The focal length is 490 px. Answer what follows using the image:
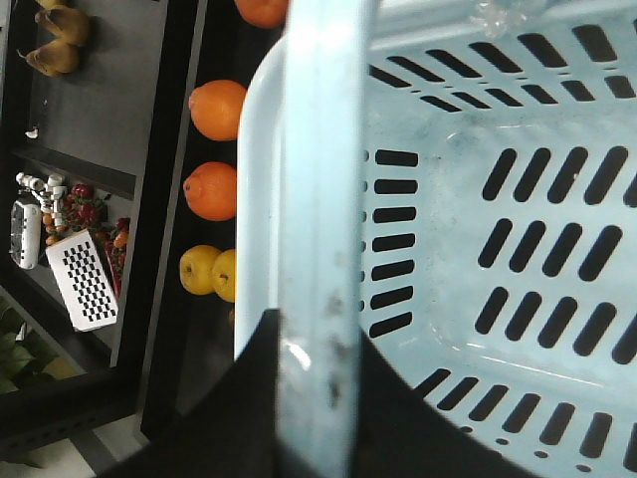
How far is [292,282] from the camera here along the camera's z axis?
7.8 centimetres

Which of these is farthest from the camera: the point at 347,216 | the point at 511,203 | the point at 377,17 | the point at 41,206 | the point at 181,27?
the point at 41,206

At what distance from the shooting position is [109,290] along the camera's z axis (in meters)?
1.012

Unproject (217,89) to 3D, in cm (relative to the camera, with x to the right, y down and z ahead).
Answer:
(-12.9, -18.7, 72.5)

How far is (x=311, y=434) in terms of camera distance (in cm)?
7.6

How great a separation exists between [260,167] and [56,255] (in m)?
1.032

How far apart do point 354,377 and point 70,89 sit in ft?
4.049

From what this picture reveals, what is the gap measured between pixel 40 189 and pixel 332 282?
1274 mm

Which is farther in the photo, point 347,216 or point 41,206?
point 41,206

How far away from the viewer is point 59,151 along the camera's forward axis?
1.178m

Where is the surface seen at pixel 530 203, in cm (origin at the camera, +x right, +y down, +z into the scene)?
(12.9, -0.8, 28.7)

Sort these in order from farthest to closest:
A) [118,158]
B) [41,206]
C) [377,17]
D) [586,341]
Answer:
[41,206], [118,158], [586,341], [377,17]

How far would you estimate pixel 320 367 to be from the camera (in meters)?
0.077

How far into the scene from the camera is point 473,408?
0.275 meters

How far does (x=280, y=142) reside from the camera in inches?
8.26

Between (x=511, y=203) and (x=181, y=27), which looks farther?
(x=181, y=27)

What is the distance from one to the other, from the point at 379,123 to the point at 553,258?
123 mm

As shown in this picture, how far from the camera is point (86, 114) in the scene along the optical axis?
1.098 m

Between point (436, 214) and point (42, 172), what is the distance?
3.801 ft

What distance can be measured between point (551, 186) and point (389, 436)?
0.252 metres

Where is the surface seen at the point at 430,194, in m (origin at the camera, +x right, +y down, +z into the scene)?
(0.079, -0.014, 0.316)

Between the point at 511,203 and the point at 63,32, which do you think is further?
the point at 63,32

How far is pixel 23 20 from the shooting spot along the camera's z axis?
1196mm
